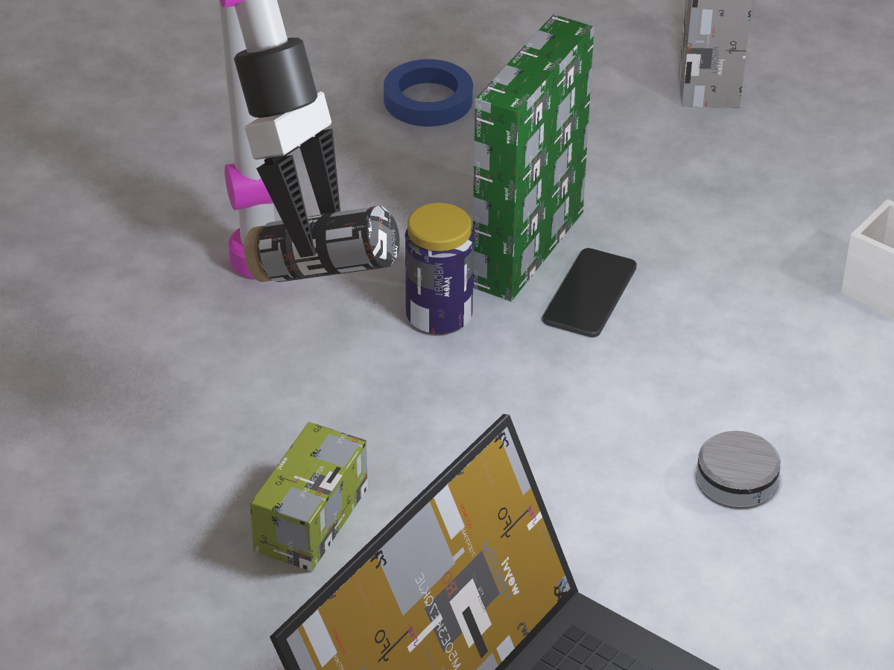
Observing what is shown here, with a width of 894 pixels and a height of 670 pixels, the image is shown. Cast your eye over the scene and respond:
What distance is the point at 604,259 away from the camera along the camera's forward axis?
252.1 cm

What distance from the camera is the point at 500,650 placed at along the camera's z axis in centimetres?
205.2

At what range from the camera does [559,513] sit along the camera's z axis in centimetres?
222.8

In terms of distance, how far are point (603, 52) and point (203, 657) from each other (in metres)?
1.120

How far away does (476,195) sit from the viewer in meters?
2.401

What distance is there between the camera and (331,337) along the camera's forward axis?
7.968 feet

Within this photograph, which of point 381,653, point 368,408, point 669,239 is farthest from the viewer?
point 669,239

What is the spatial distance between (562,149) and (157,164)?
0.530 m

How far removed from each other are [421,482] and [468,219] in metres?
0.305

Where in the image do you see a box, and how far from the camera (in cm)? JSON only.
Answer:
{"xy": [309, 496], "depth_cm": 214.5}

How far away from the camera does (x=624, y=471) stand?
227.3 centimetres

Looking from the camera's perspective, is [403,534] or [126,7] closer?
[403,534]

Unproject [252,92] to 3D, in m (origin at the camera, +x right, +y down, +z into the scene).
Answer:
(-0.185, -0.231, 2.055)

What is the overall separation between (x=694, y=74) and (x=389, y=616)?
104.5cm

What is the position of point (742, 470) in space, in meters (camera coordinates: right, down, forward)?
(0.304, 0.139, 2.227)

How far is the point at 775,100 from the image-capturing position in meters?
2.774

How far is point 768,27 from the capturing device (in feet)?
9.509

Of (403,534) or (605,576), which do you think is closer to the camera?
(403,534)
